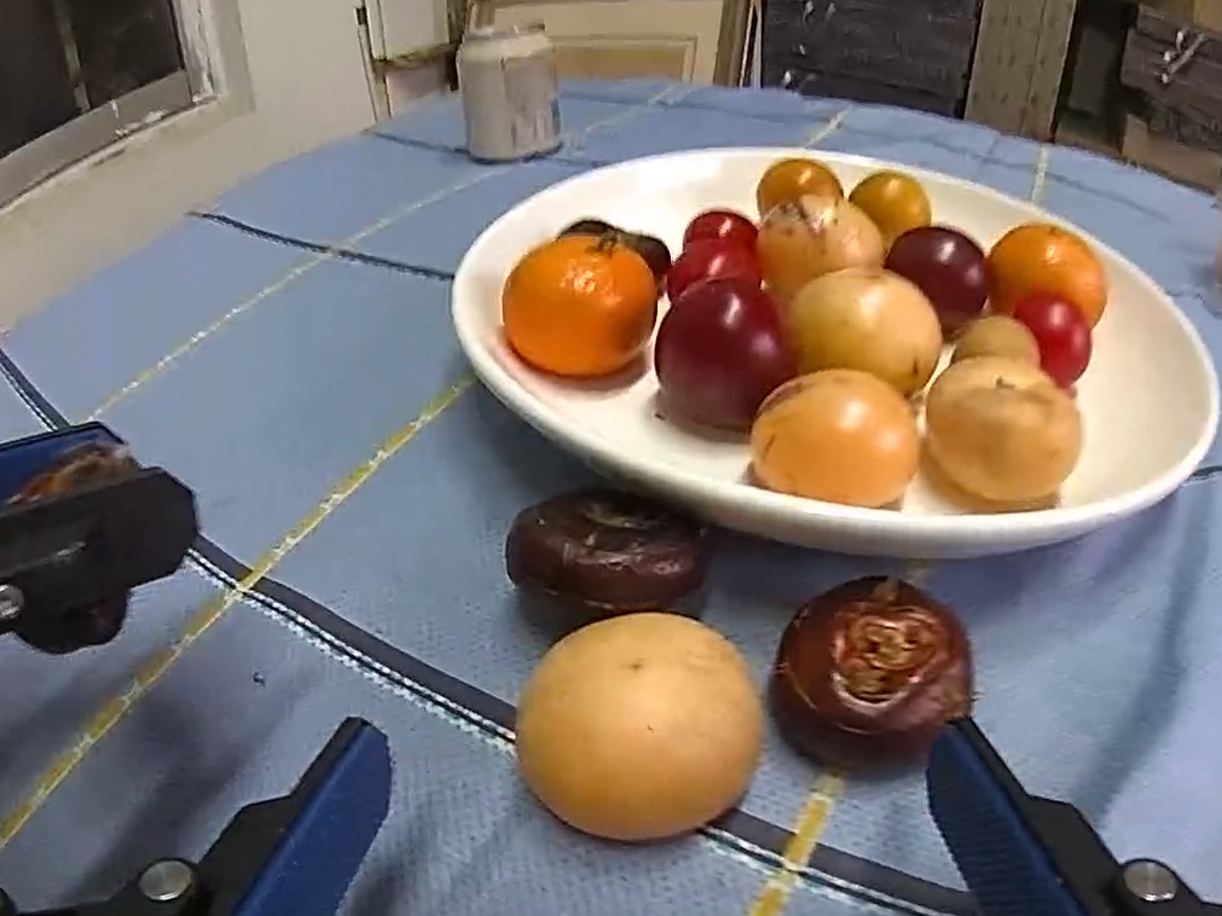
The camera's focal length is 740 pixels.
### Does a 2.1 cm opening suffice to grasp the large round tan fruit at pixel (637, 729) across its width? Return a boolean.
false

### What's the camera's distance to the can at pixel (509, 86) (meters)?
0.402 m

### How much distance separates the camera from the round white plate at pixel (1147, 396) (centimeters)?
20.7 cm

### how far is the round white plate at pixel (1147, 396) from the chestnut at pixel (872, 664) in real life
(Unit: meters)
0.156 m

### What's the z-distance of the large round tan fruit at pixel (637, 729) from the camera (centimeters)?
12.3 cm

